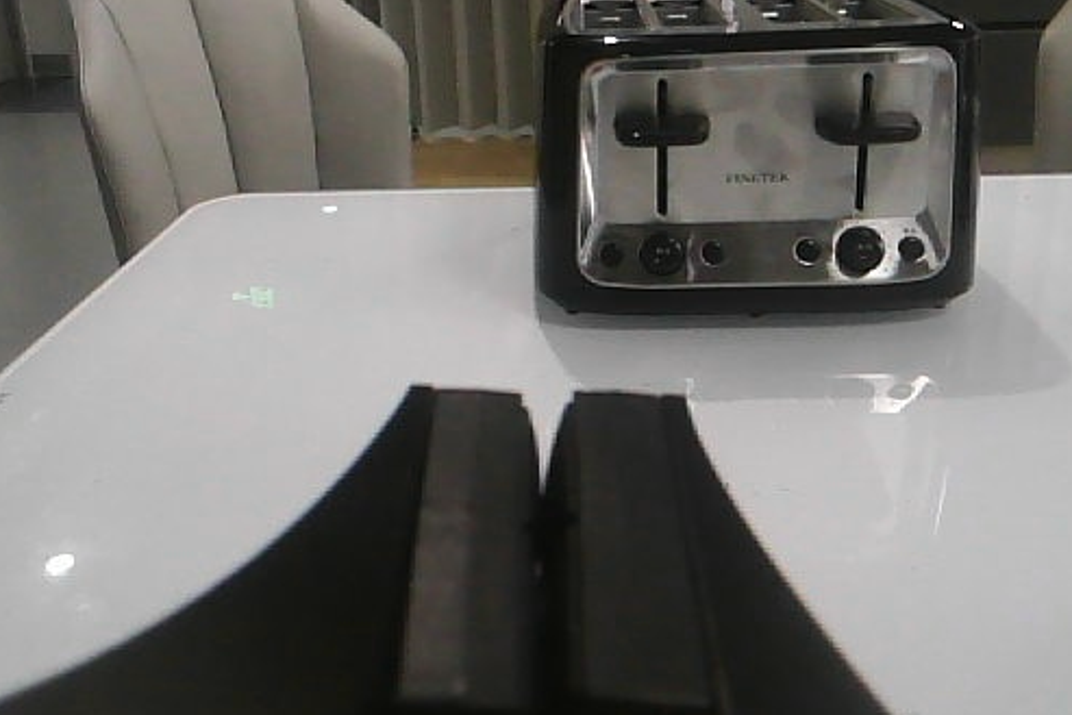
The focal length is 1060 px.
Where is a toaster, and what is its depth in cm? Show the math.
Location: (755, 148)
Edges: (538, 148), (975, 148)
Apparent span = 975 - 538 = 437 px
Physical span ≈ 24.9 cm
Distance from the camera = focal length × physical span / apparent span = 1060 × 24.9 / 437 = 60.4 cm
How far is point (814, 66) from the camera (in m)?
0.599
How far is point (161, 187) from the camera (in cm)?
149.6
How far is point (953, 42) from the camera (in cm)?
59.5
